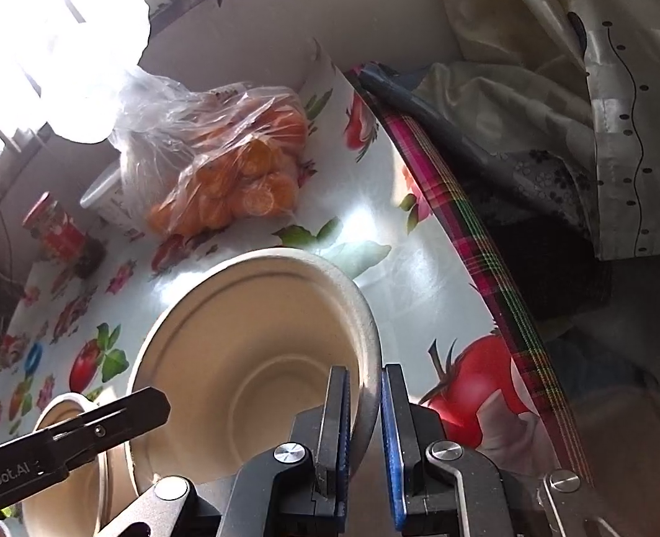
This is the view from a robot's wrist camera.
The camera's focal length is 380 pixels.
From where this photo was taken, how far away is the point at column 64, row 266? Roughly 24.5 inches
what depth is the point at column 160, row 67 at Roughly 18.4 inches
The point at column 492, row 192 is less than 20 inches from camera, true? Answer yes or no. Yes
